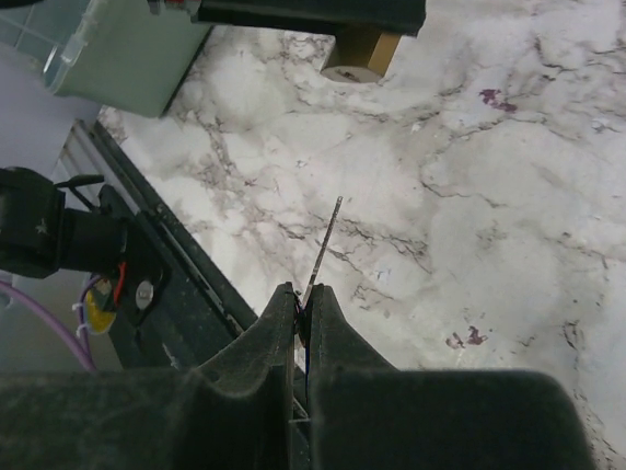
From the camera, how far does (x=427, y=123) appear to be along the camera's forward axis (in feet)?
0.87

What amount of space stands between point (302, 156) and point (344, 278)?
105 mm

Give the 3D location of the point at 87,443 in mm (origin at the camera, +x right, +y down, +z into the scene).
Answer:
(-17, 16, 32)

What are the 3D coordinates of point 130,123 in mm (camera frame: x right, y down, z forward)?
(-226, -139, 539)

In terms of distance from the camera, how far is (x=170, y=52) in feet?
1.44

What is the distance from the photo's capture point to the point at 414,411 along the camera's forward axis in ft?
0.11

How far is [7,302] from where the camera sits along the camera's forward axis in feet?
2.27

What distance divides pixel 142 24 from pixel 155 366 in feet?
1.04

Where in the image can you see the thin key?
(325, 240)

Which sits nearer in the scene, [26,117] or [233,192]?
[233,192]

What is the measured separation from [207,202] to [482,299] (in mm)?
265

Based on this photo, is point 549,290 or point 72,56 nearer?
point 549,290

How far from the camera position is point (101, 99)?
42.8cm

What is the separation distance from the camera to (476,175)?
238 mm

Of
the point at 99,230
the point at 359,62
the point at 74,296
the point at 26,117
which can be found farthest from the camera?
the point at 26,117

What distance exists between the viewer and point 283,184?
0.34 meters

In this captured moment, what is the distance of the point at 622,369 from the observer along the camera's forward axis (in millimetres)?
179

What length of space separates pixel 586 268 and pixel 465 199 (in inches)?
2.79
